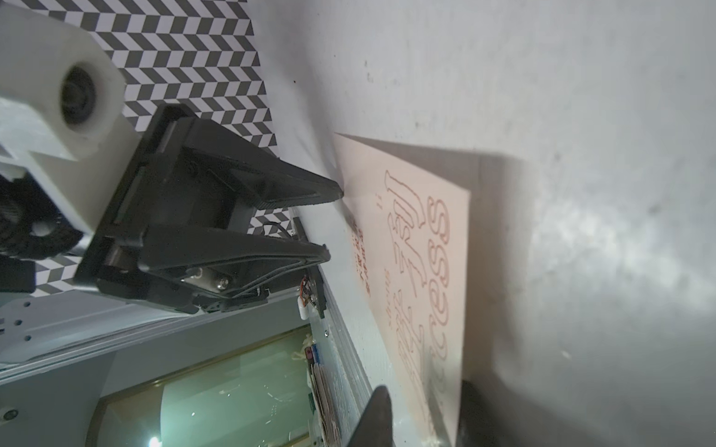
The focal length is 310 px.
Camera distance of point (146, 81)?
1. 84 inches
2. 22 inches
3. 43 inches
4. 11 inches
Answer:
2
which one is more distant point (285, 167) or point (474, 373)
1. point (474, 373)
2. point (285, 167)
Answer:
2
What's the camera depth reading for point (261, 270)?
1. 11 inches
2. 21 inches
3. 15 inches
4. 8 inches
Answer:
4
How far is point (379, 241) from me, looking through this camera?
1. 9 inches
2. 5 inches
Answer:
2
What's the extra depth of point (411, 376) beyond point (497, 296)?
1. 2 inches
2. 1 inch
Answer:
1
